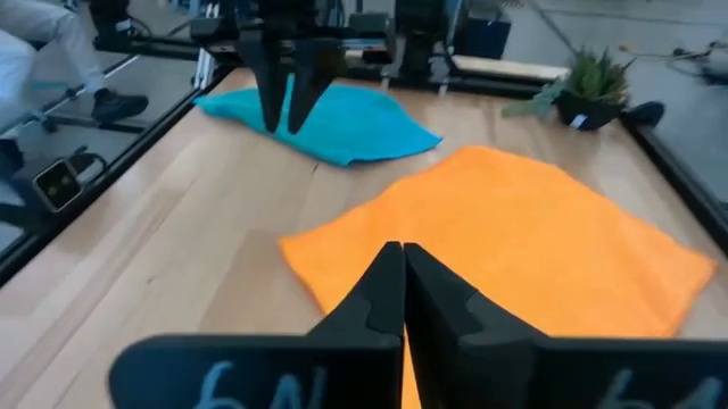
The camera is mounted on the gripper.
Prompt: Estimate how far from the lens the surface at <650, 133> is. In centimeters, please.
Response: about 58.5 cm

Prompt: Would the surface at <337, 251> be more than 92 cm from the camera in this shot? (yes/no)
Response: no

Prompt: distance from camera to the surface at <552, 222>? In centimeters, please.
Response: about 43.5 cm

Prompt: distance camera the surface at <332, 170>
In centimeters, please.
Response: about 48.8 cm

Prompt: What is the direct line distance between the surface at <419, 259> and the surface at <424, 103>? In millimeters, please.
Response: about 594 mm

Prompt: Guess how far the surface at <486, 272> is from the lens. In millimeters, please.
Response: about 372 mm

